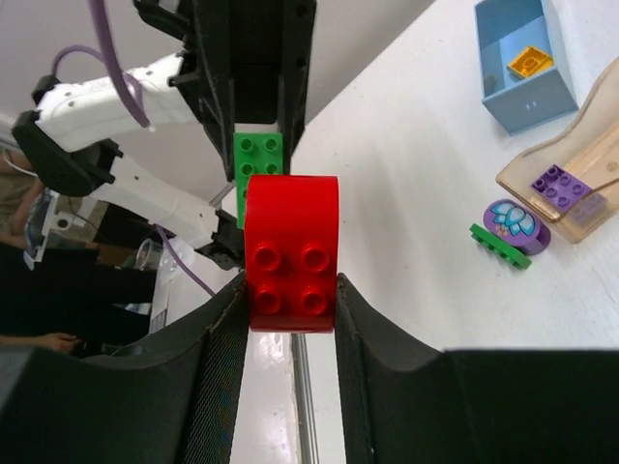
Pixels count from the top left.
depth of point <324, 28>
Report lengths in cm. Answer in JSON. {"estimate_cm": 73.9}
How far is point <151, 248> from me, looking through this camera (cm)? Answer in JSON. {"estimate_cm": 110.1}
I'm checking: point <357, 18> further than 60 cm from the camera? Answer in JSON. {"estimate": true}
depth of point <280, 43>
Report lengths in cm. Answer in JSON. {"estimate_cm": 27.0}
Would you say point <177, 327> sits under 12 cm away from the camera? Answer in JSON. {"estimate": true}
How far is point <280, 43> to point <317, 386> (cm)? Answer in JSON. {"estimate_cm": 44.9}
